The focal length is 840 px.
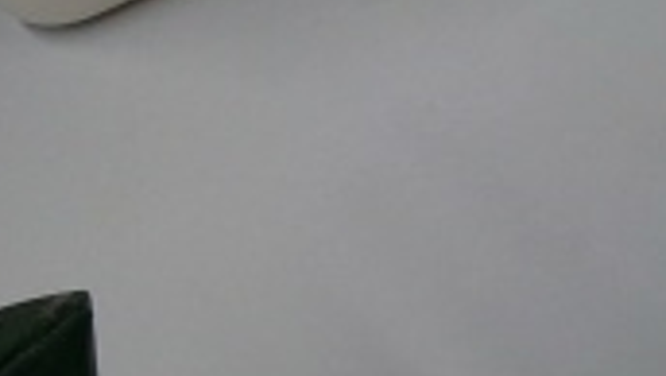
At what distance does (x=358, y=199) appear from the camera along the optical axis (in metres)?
0.263

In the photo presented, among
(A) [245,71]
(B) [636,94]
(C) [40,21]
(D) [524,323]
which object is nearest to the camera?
(D) [524,323]

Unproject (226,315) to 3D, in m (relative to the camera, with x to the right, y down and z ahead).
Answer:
(-0.030, 0.037, 0.244)

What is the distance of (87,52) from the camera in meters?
0.341

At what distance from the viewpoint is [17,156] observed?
30.9 cm

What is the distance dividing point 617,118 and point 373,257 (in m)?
0.091

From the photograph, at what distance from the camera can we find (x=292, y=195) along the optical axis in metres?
0.270

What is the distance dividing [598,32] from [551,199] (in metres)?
0.079

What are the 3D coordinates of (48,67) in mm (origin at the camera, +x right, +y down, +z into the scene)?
(-108, -45, 340)

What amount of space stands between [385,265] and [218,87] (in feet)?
0.346

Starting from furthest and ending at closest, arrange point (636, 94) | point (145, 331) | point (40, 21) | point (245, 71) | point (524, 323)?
point (40, 21) > point (245, 71) > point (636, 94) > point (145, 331) > point (524, 323)

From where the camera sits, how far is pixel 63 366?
82 millimetres

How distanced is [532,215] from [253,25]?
0.144 meters

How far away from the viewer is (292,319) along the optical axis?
23.8cm

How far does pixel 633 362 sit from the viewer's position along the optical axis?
0.206 metres

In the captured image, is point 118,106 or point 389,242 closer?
point 389,242

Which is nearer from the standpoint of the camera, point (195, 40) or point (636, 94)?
point (636, 94)

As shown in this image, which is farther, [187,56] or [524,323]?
[187,56]

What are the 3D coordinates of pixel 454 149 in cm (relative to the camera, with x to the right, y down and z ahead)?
(3.9, -1.2, 26.9)

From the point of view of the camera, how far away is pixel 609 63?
11.07 inches

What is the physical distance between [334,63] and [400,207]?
74 mm

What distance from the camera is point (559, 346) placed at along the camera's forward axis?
0.214 meters

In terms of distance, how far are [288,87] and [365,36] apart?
0.036m
